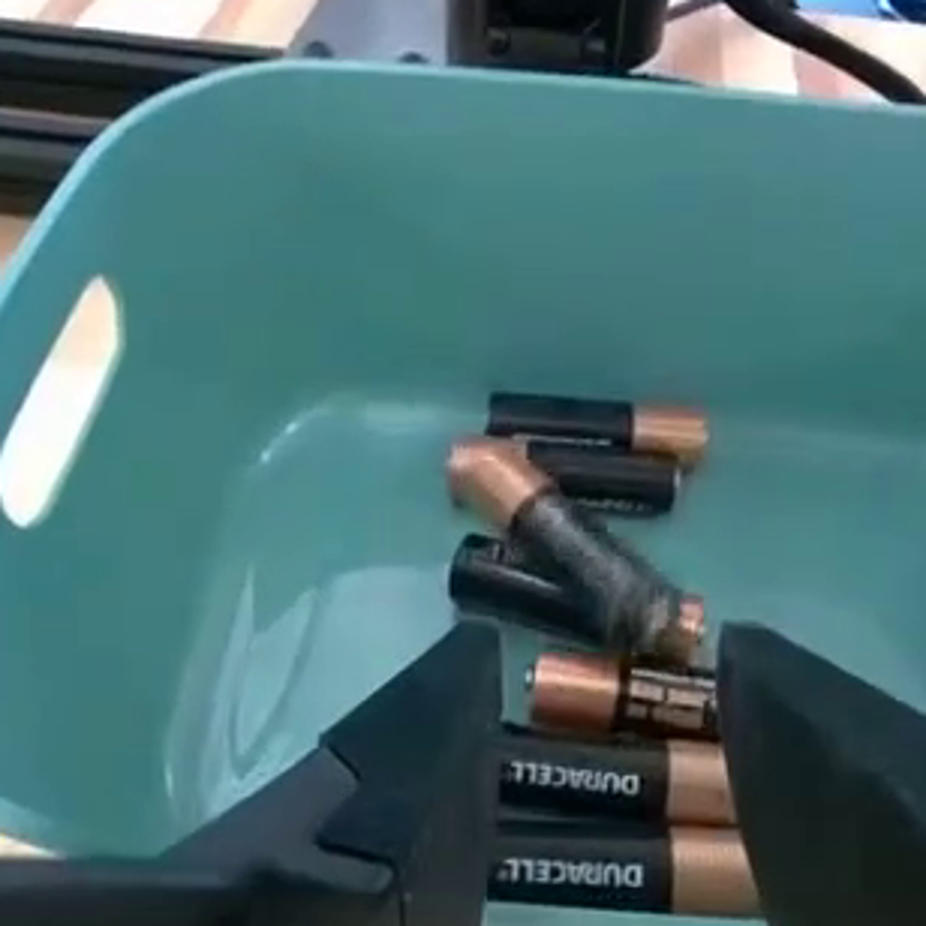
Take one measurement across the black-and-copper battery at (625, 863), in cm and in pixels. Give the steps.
Actual size: about 1.2 cm
Opposite edges: (623, 908), (627, 830)
Size in the image = sqrt((627 - 623)^2 + (908 - 830)^2) = 78 px
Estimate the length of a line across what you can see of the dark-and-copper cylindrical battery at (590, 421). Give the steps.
Actual size: about 5.0 cm
Opposite edges: (487, 405), (707, 440)
Size in the image = sqrt((707 - 487)^2 + (440 - 405)^2) = 223 px
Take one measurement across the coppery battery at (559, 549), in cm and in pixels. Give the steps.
Actual size: about 6.5 cm
Opposite edges: (452, 457), (689, 661)
Size in the image = sqrt((689 - 452)^2 + (661 - 457)^2) = 313 px
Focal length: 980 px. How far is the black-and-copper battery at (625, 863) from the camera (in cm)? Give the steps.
Depth = focal length * actual size / size in the image = 980 * 1.2 / 78 = 15.1 cm
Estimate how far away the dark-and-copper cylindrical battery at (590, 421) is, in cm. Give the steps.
Depth = focal length * actual size / size in the image = 980 * 5.0 / 223 = 22.0 cm
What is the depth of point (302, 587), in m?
0.194
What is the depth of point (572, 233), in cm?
20.6
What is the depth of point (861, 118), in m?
0.188
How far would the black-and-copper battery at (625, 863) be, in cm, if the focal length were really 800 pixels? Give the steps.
Depth = focal length * actual size / size in the image = 800 * 1.2 / 78 = 12.3 cm
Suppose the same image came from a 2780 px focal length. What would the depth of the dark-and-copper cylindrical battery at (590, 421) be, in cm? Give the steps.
Depth = focal length * actual size / size in the image = 2780 * 5.0 / 223 = 62.3 cm
